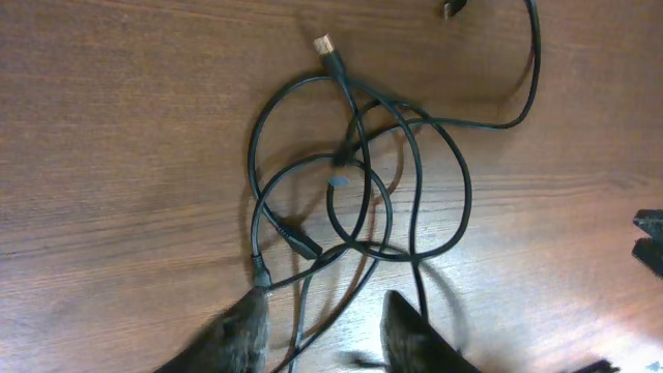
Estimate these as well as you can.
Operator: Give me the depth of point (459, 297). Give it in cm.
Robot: approximately 40.0 cm
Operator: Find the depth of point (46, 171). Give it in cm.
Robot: approximately 21.9 cm
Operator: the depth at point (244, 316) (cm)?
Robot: approximately 7.4 cm
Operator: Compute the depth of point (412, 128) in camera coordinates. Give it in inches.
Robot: approximately 12.8 in
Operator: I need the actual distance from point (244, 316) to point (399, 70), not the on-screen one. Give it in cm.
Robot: approximately 28.0 cm
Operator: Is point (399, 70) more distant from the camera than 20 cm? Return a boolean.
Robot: true
